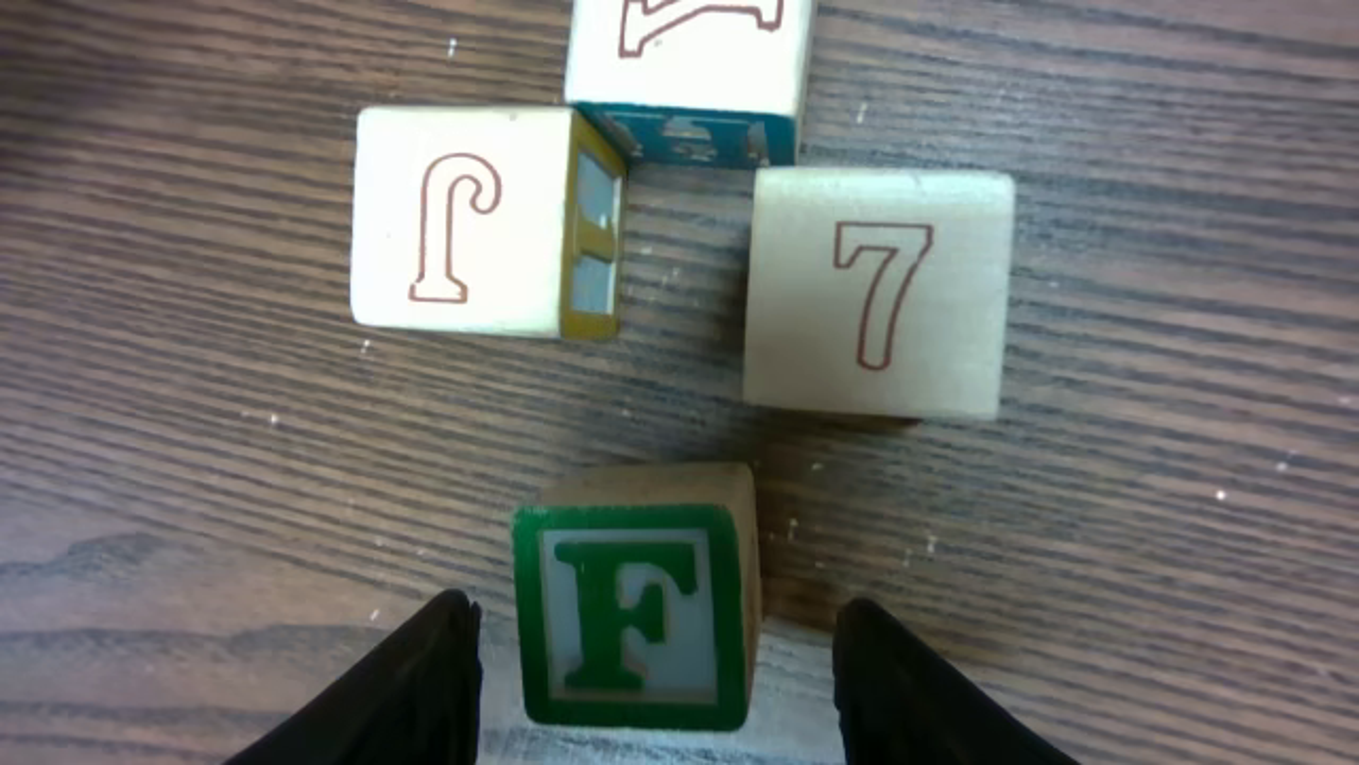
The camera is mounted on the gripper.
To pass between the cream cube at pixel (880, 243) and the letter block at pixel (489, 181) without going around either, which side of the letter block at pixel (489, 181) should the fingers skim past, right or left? right
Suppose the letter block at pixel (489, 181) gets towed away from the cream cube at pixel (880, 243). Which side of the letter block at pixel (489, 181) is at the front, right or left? left
